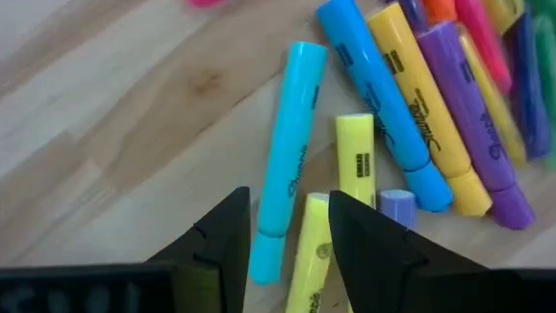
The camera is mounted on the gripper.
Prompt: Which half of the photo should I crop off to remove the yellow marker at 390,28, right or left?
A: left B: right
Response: B

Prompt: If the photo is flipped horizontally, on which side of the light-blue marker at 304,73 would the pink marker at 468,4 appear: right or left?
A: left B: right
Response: A

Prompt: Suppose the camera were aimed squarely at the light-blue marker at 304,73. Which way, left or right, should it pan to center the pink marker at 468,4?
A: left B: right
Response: B

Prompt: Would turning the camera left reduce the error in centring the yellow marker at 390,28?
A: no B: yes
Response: A

